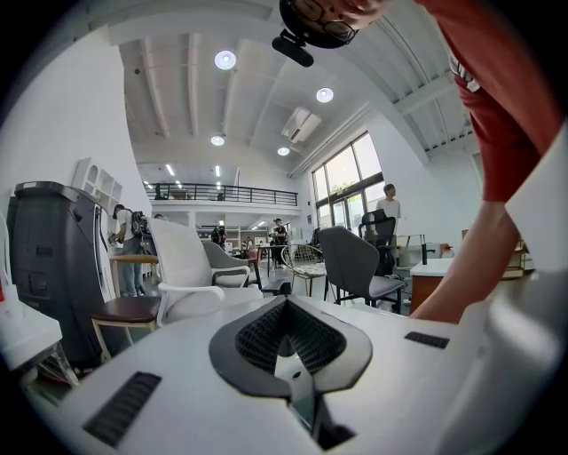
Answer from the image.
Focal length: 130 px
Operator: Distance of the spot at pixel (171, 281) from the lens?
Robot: 0.50 m
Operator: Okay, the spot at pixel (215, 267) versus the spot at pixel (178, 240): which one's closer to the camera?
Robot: The spot at pixel (178, 240)
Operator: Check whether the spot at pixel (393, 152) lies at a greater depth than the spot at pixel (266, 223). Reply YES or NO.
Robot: NO
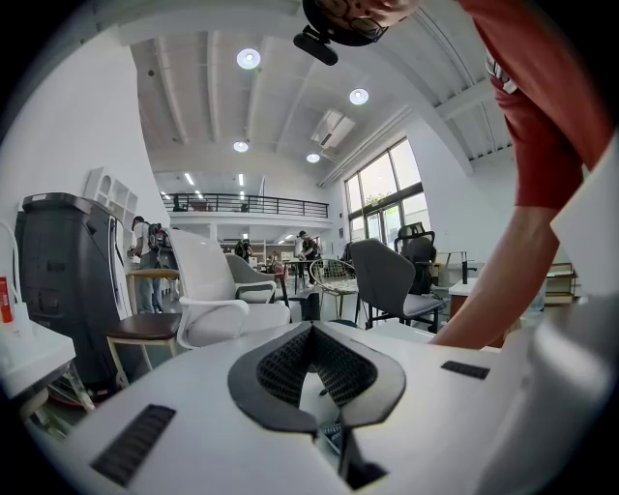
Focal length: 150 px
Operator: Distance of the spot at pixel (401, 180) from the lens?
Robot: 3.48 m
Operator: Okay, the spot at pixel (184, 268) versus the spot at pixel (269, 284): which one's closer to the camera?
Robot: The spot at pixel (184, 268)
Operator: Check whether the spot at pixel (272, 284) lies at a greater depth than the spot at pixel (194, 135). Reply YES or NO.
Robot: NO
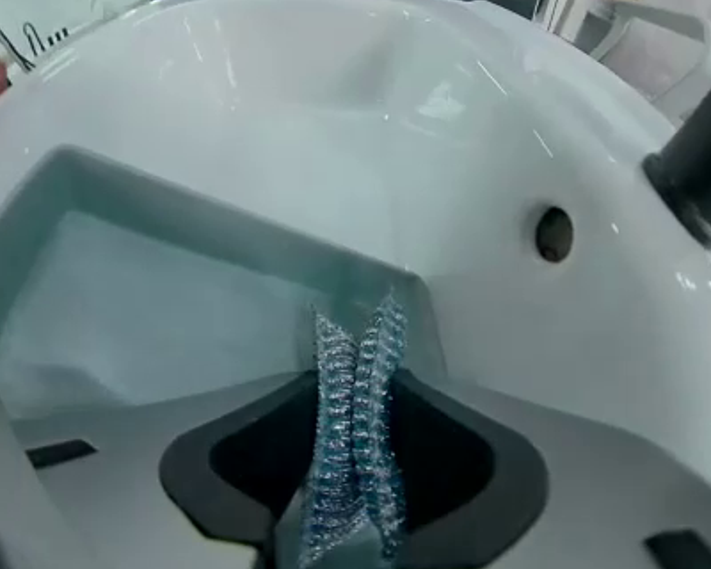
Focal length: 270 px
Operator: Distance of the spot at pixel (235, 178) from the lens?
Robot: 0.18 m
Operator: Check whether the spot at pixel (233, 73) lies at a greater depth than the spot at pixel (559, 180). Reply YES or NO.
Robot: YES
